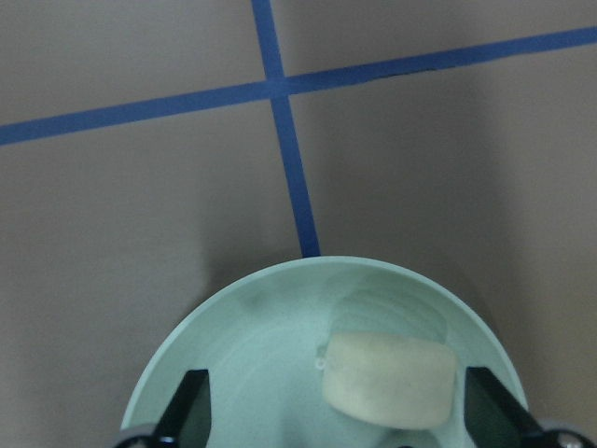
- How much farther forward along the gripper's axis is the pale green round plate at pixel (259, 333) than the fingertips (cm)?
- Roughly 6.1 cm.
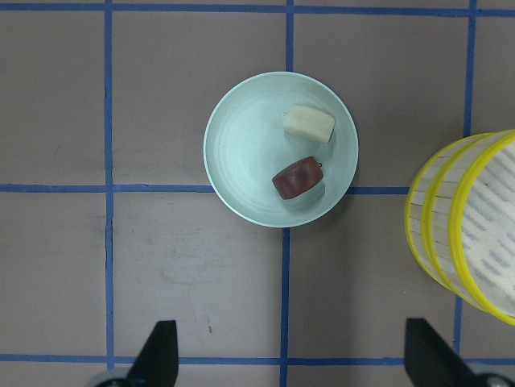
- How much farther forward along the gripper's axis is the pale green round plate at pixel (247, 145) than the fingertips (cm)?
- Roughly 35.0 cm.
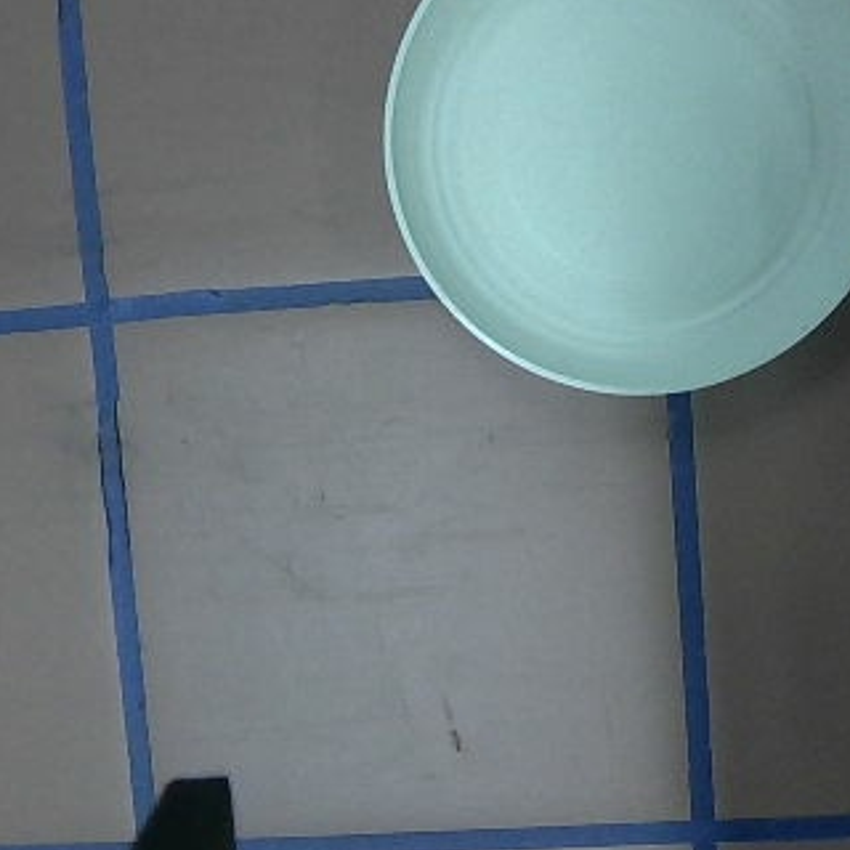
- How much farther forward along the gripper's axis is the pale green round plate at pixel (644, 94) than the fingertips (cm)?
- Roughly 35.1 cm.
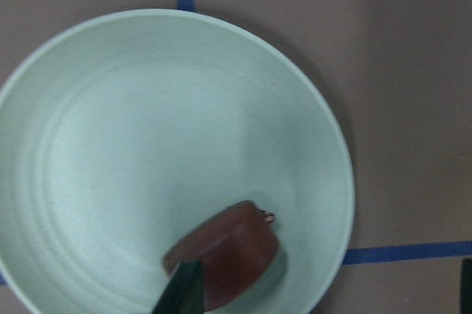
- How much farther forward along the gripper's axis is the pale green round plate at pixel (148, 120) than the fingertips (cm)?
- Roughly 8.8 cm.
